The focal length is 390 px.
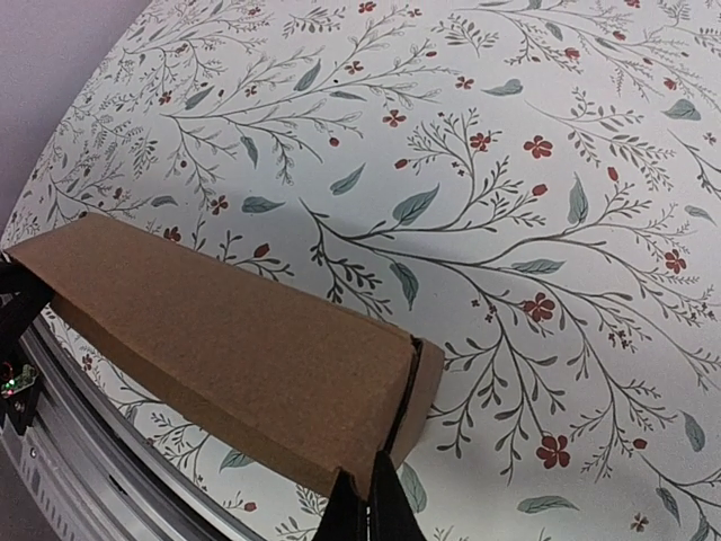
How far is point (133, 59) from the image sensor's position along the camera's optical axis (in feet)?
1.22

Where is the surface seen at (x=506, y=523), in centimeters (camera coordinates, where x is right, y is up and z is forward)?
(7.2, -12.7, 15.3)

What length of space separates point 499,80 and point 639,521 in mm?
277

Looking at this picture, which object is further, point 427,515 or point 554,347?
point 554,347

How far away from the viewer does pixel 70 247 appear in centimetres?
13.6

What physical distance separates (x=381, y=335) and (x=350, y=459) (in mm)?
43

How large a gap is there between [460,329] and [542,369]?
47 millimetres

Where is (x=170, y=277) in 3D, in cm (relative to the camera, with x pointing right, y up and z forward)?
(-7.0, -0.3, 12.9)

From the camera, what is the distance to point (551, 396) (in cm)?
16.7

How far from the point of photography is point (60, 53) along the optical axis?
37.3cm

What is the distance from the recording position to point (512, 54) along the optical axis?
0.748ft

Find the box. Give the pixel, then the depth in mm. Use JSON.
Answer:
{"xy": [225, 339], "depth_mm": 109}

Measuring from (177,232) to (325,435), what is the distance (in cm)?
22.3

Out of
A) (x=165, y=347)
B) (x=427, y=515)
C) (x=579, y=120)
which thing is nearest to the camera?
(x=427, y=515)

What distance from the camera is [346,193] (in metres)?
0.23

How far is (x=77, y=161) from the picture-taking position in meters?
0.34

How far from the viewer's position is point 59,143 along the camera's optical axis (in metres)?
0.37

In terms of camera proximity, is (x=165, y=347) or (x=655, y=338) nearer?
(x=165, y=347)
